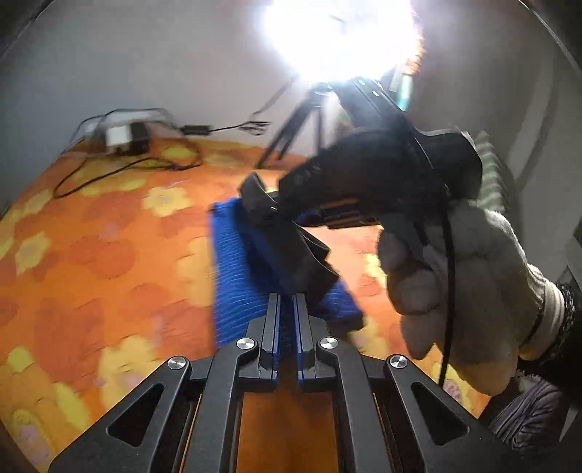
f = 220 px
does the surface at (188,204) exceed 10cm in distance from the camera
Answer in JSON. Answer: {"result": true}
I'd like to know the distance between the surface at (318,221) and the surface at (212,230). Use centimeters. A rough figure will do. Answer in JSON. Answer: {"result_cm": 12}
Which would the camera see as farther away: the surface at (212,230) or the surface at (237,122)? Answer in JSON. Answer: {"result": "surface at (237,122)"}
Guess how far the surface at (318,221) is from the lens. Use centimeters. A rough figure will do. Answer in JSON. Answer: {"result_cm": 20}
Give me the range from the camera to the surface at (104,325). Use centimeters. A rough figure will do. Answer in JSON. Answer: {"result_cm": 12}
